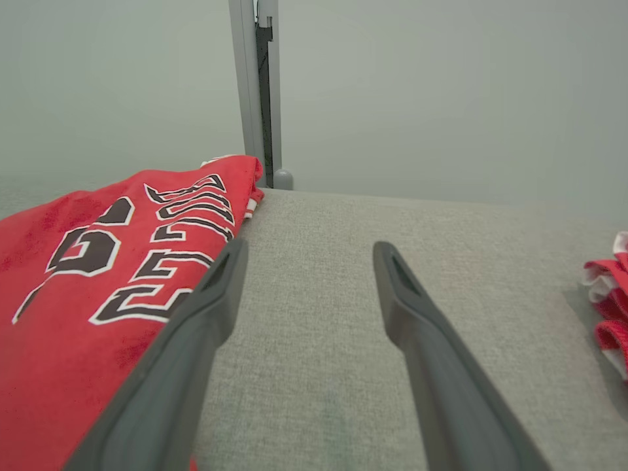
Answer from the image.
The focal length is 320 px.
(1) Say how much deeper the point at (490, 233) sits than the point at (93, 340). Use mm. Roughly is fine. Number only.
Solution: 152
(2) Say how much deeper the point at (106, 98) sits than the point at (449, 288). Use mm. Roughly is fine. Number only.
Solution: 340
(3) Say how much deeper the point at (148, 65) sits than the point at (593, 411). Use mm. Roughly is fine. Number only.
Solution: 371
(4) Estimate the real-world distance between the point at (106, 98) and the point at (449, 288). Use mm. Roughly is fine. Number only.
Solution: 645
(5) What depth does the camera see the point at (152, 101) at? Use mm. Roughly is fine. Number only.
Solution: 566
(6) From the point at (93, 340), how far is the point at (148, 65)? Use mm. Roughly is fine. Number only.
Solution: 547
(7) Please compute the straight-line distance between the point at (152, 101) and the point at (490, 233). Use mm. Roughly is fine. Number only.
Solution: 579
